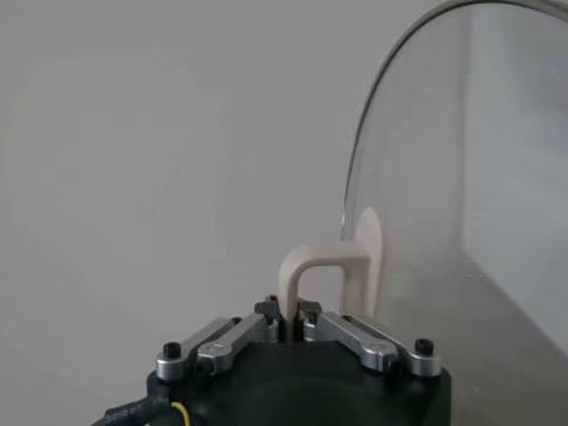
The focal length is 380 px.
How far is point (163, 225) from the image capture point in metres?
0.53

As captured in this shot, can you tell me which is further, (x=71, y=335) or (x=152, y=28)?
(x=71, y=335)

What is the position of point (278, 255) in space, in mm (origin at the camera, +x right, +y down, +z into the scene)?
(-9, 61, 550)

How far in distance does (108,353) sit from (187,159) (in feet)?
1.17

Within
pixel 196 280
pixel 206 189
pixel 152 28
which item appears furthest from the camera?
pixel 196 280

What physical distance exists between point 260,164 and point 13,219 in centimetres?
36.2

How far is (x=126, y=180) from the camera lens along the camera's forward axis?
1.651ft

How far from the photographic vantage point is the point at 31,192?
1.661 ft

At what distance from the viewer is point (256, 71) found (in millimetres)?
461

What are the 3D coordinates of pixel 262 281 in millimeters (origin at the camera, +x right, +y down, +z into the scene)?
(-33, 102, 565)

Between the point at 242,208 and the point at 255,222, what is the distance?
1.05 inches

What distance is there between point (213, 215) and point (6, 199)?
291mm

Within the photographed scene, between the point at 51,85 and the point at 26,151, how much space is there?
3.84 inches

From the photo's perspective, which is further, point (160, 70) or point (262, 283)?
point (262, 283)

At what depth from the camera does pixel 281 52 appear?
455 mm

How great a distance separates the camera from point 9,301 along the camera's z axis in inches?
22.28

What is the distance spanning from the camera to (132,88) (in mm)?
462

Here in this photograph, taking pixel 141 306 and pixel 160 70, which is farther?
pixel 141 306

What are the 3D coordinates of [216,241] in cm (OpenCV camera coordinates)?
(-9.6, 4.0, 53.9)

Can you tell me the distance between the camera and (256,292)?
0.57 m

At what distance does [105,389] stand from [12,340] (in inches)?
6.74

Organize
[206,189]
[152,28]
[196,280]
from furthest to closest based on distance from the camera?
1. [196,280]
2. [206,189]
3. [152,28]

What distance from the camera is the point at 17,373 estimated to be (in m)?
0.61
